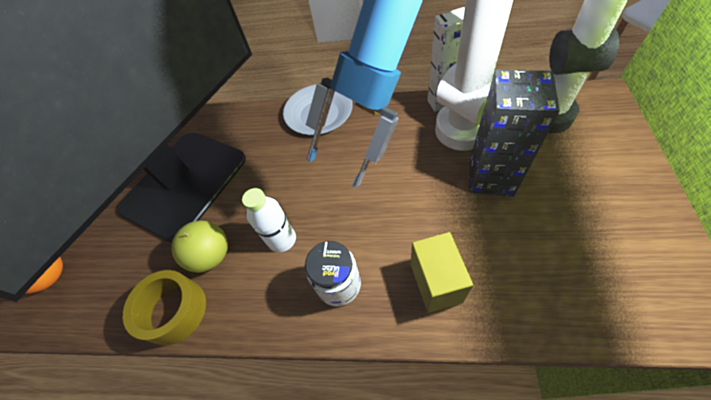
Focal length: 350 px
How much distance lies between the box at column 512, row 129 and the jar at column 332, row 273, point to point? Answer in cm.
30.4
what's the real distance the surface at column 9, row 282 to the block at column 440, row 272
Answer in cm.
57.6
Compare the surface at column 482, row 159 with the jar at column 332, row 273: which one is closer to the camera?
jar at column 332, row 273
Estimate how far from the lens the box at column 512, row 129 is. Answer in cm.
46.2
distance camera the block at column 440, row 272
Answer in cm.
45.1
